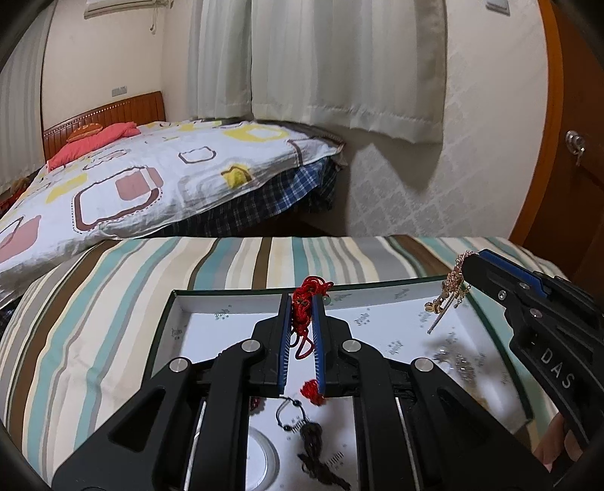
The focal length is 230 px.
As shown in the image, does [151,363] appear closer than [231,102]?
Yes

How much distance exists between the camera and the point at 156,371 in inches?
5.83

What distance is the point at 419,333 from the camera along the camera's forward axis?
0.217m

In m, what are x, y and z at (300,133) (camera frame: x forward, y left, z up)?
(0.869, 0.006, 0.447)

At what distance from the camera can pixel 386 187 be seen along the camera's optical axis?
0.828 metres

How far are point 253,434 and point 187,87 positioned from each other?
5.923 feet

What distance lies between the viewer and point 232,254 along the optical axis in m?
0.328

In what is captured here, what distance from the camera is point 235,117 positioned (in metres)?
1.077

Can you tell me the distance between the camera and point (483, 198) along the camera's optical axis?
58.8 centimetres

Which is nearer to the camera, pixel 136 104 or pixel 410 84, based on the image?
pixel 410 84

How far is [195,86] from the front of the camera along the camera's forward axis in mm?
1138

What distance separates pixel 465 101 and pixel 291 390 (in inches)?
32.60

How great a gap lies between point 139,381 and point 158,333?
0.194 ft

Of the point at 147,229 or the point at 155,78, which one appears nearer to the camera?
the point at 147,229

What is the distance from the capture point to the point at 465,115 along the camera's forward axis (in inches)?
20.04

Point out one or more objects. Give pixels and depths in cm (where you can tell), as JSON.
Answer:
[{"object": "red cord ornament", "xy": [308, 291]}, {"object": "white bangle", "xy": [261, 461]}, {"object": "white-lined tray", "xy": [234, 302], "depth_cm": 22.6}, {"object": "striped bedcover", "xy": [113, 302], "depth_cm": 22.2}]

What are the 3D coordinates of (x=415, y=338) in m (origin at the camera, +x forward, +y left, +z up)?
(0.211, -0.120, -0.101)

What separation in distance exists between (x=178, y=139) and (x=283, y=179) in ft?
1.706
